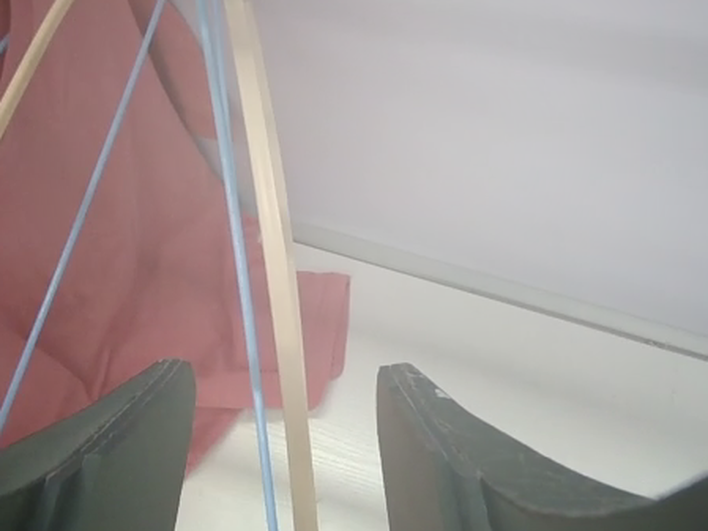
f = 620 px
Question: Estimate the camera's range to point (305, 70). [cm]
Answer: 51.7

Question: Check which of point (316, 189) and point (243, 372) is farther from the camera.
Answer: point (316, 189)

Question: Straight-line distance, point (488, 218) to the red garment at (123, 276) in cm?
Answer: 35.9

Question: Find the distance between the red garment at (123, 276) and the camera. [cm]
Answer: 59.7

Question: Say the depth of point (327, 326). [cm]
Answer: 62.1

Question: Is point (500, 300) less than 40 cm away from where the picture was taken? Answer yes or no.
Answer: no

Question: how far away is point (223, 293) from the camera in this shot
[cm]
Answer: 62.5

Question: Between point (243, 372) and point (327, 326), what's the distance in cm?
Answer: 10.2

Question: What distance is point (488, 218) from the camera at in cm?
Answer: 59.9

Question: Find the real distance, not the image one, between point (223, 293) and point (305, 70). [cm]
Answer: 23.8

